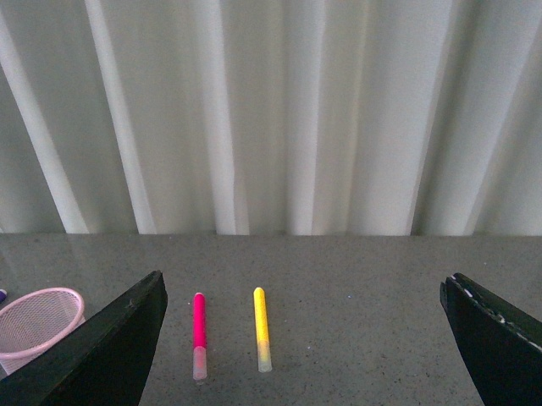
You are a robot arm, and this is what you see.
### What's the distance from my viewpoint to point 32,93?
20.3 inches, roughly.

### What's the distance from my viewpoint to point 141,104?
21.1 inches, roughly.

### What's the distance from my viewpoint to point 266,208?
26.8 inches, roughly.

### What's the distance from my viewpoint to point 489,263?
22.6 inches, roughly.

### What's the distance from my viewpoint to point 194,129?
23.8 inches, roughly.

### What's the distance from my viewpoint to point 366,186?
25.1 inches, roughly.

